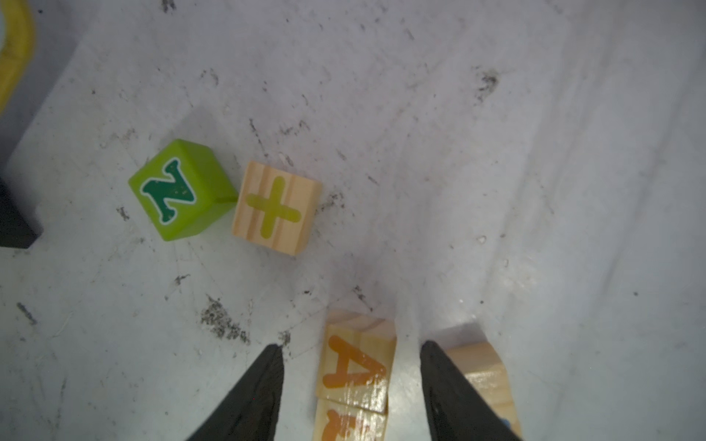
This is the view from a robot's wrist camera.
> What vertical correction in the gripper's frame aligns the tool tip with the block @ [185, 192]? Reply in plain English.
The up/down offset of the block @ [185, 192] from the tool axis, in gripper coordinates, is 2.0 inches up.
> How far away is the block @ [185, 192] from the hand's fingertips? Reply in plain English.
Measured from the fingertips, the block @ [185, 192] is 3.5 inches away.
